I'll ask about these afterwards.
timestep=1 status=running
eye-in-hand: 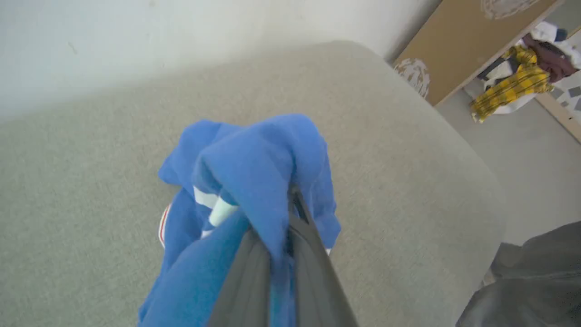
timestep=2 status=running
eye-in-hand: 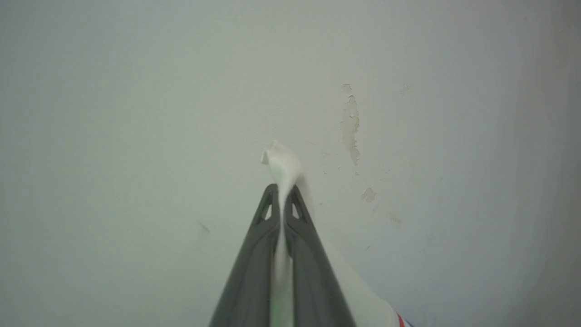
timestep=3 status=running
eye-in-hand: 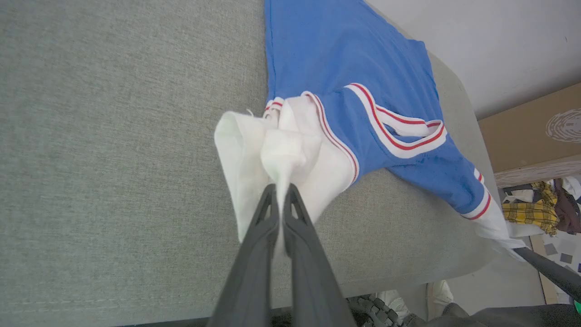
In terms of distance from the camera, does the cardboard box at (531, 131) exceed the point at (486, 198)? Yes.
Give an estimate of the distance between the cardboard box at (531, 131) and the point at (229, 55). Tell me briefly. My estimate is 109.7 cm.
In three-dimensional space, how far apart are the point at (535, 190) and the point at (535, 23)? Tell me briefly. 85.5 cm or so.
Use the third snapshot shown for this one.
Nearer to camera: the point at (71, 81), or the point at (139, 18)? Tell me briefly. Looks like the point at (71, 81).
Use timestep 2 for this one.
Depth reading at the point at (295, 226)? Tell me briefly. Estimated at 7.6 cm.
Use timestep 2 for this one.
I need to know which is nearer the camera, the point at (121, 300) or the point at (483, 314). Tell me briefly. The point at (121, 300), I think.
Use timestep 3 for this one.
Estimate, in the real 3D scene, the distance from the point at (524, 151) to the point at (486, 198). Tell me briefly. ~80.0 cm
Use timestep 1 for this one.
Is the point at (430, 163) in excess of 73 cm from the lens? No.
